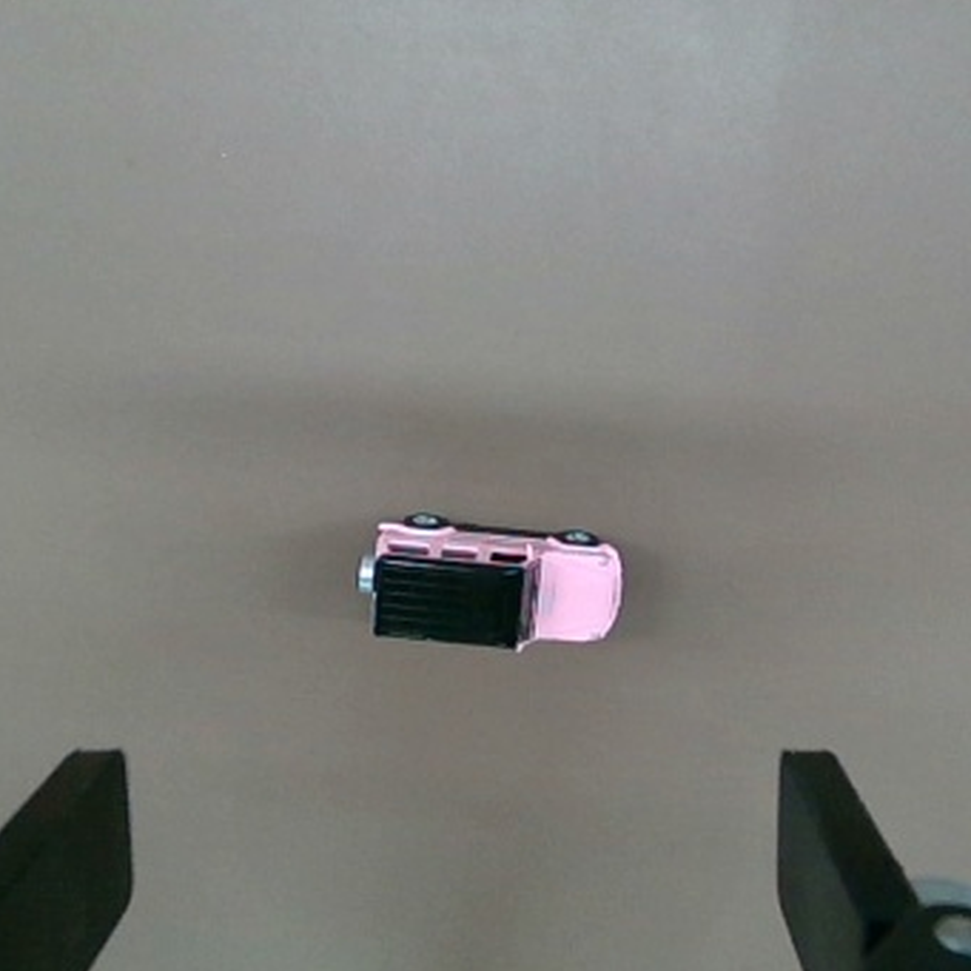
tcp to the jeep at [491, 588] along the approach axis, how far
Report lengths in inches.

14.4 in

